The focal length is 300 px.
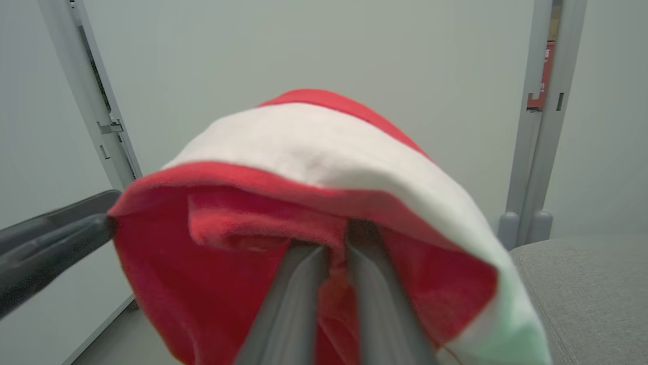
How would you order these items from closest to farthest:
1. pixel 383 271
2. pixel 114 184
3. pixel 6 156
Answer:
pixel 383 271 < pixel 6 156 < pixel 114 184

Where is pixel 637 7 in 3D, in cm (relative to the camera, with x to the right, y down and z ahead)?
(53.0, -29.5, 45.7)

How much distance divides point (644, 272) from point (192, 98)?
0.829 metres

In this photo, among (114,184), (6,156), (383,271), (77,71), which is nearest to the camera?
(383,271)

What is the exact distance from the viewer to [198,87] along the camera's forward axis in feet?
2.238

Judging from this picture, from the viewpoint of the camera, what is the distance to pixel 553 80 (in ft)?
1.778

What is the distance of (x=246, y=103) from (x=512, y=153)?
588 mm

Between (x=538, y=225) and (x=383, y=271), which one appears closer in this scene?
(x=383, y=271)

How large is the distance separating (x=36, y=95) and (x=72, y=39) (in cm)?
15.0

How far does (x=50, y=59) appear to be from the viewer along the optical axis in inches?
22.32

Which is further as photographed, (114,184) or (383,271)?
(114,184)

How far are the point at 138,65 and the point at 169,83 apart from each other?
0.272 feet

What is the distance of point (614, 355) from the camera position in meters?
0.256

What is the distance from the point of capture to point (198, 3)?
594 mm

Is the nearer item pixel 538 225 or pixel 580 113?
pixel 580 113

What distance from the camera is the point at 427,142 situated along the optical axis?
0.634 m

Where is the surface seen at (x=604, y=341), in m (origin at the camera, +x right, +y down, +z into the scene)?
(0.264, 0.150, 0.269)

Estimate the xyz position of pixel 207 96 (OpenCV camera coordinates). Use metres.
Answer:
(-0.275, -0.201, 0.689)

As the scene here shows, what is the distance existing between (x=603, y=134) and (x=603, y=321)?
449 millimetres

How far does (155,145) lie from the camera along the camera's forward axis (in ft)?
2.554

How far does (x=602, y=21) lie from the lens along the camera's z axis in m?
0.481

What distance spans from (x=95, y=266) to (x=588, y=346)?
0.875 m

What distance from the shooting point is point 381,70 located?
0.591 m
